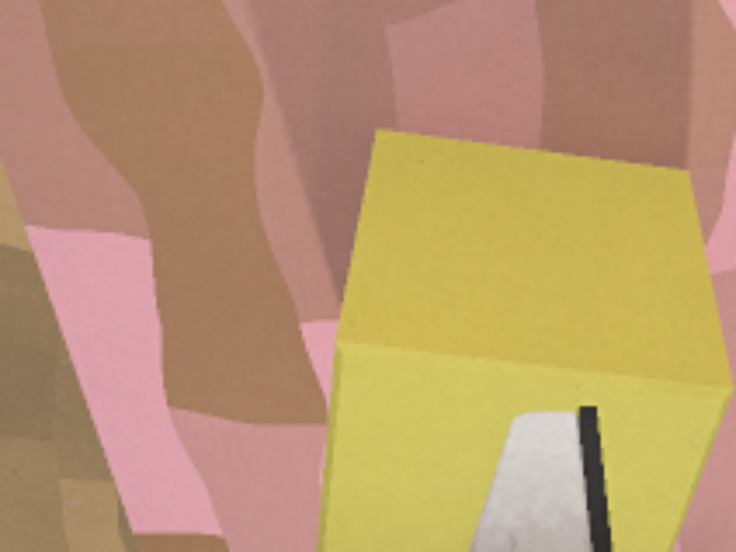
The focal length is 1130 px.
Prompt: the camera and the point at <5, 5> more than 9.2 cm apart?
[1] No
[2] Yes
Response: [2] Yes

Prompt: the camera and the point at <192, 466> more than 10 cm apart?
[1] Yes
[2] No
Response: [1] Yes

Prompt: the camera and the block at <501, 335> more than 9 cm apart?
[1] No
[2] Yes
Response: [2] Yes

Prompt: the camera and the point at <178, 494> more than 10 cm apart?
[1] Yes
[2] No
Response: [1] Yes

Prompt: the camera and the point at <88, 307> more than 12 cm apart?
[1] No
[2] Yes
Response: [2] Yes

